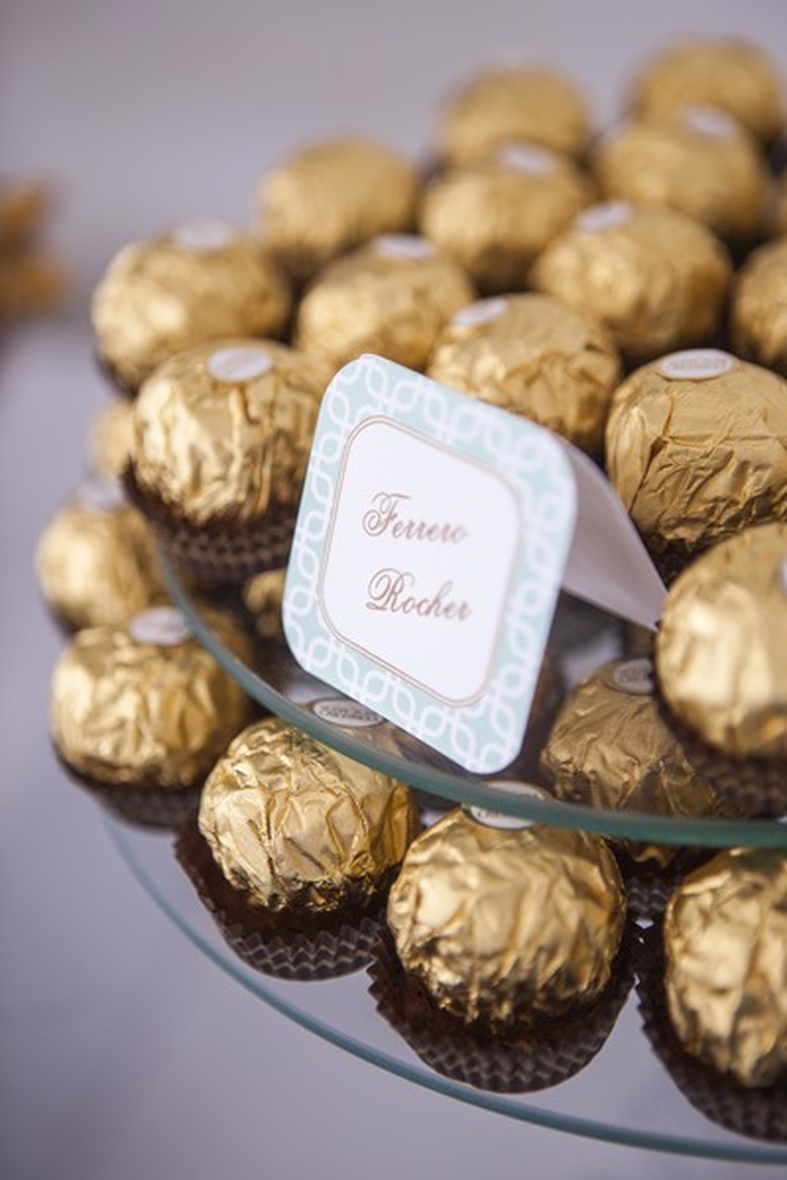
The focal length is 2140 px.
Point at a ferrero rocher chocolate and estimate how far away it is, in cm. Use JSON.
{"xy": [506, 917], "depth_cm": 26.7}
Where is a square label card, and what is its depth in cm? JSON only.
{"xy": [445, 557], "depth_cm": 25.8}
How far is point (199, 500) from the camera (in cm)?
30.0
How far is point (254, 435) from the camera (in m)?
0.30
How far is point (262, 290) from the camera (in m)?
0.35
